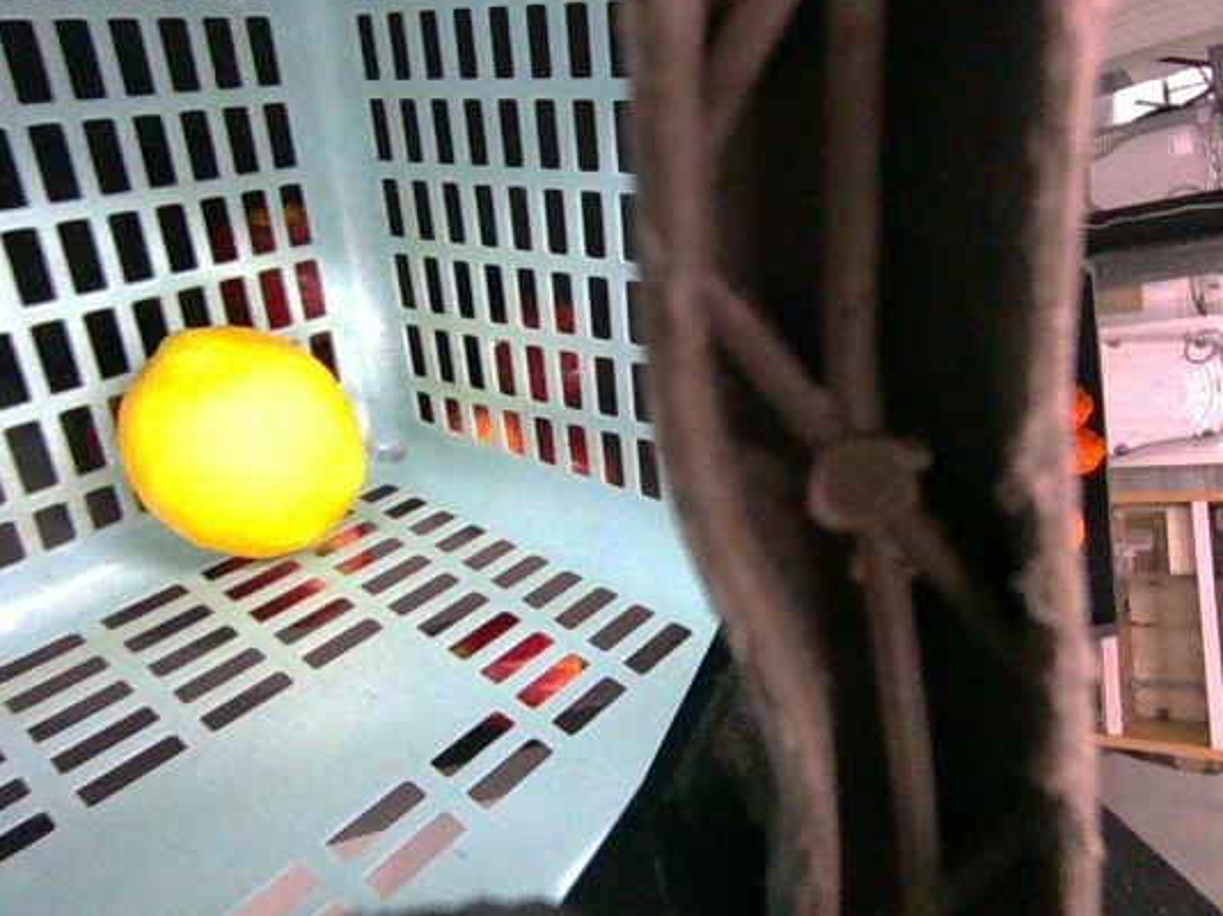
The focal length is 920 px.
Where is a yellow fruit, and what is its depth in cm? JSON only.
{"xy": [237, 429], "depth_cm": 27.3}
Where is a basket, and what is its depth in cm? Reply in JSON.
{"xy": [312, 88], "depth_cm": 30.7}
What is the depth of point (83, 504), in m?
0.283
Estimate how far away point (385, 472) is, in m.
0.347
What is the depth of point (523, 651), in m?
0.263
